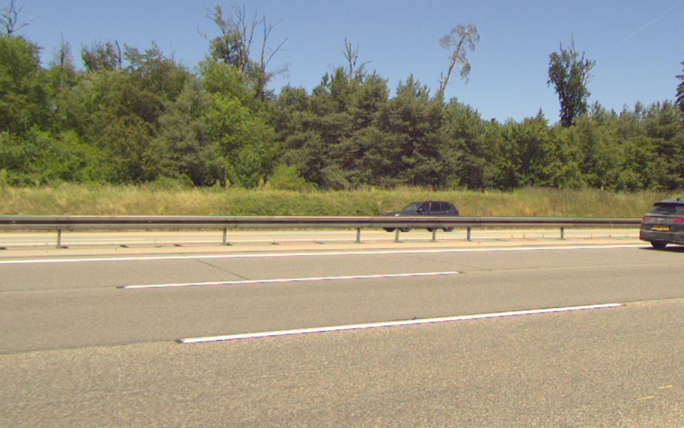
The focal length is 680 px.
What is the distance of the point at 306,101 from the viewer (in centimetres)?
7166

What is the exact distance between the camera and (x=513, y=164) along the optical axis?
66593 millimetres

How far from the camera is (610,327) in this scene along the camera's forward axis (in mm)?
7322

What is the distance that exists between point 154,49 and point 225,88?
828cm

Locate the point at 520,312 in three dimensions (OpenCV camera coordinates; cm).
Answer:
(214, 113, 814)

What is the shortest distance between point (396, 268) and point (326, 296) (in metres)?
3.41

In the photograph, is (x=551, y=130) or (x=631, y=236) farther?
(x=551, y=130)

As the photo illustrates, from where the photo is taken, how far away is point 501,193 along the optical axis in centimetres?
5165

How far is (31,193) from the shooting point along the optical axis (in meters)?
37.4

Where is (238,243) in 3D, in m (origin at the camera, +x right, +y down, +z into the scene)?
(-2.40, 0.66, 15.91)

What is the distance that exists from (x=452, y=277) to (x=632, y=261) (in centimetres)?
509

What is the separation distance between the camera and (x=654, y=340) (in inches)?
268

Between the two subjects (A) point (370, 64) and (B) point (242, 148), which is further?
(A) point (370, 64)

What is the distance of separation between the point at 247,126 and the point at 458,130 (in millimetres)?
24208

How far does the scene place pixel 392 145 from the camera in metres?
64.1

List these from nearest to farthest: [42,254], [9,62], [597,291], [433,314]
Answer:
[433,314] → [597,291] → [42,254] → [9,62]

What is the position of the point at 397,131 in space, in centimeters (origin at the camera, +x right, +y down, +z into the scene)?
(529, -758, 6370)

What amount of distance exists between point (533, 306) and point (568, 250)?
8.06m

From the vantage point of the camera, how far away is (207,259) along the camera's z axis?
1266 centimetres

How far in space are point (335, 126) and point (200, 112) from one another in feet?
51.4

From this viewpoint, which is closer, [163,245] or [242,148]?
[163,245]

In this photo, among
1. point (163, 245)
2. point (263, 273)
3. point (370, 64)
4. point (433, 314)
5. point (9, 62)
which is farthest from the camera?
point (370, 64)

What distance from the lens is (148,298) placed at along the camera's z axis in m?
8.45
